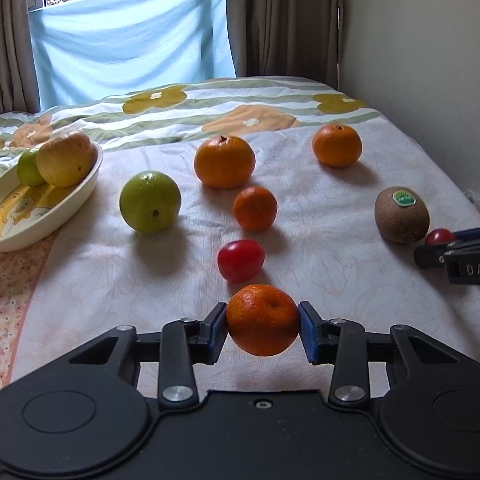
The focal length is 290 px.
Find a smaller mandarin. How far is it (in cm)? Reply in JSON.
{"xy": [255, 208], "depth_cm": 23.0}
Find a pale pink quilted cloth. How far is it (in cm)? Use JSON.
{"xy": [348, 246], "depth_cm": 23.4}
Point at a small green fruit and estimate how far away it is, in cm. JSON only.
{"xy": [28, 167], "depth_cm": 26.5}
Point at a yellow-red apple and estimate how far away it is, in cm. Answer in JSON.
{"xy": [65, 159], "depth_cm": 25.4}
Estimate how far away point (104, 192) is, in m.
0.285
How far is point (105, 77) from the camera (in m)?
1.207
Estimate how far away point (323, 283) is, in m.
0.208
